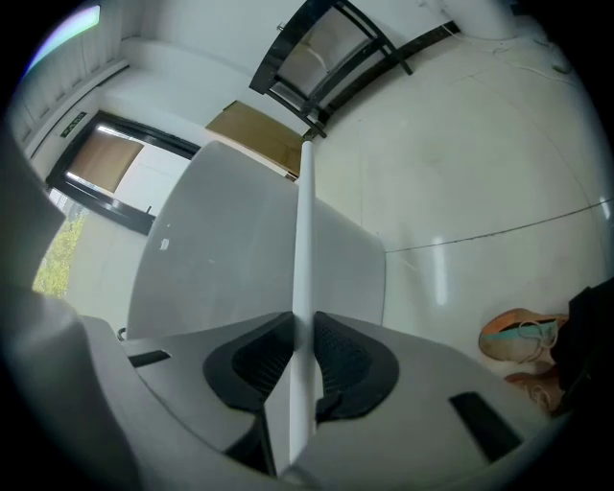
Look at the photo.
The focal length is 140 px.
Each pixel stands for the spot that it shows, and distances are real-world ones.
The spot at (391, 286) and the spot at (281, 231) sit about 14.7 inches from each other.
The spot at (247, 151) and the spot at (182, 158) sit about 28.1 inches from each other.
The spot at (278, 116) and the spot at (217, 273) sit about 74.6 inches from each other.
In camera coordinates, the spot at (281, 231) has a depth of 9.9 inches.
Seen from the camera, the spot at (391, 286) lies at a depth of 15.6 inches.
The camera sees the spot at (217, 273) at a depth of 7.1 inches.
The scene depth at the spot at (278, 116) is 52.6 inches.
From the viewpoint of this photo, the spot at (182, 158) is 42.8 inches away.
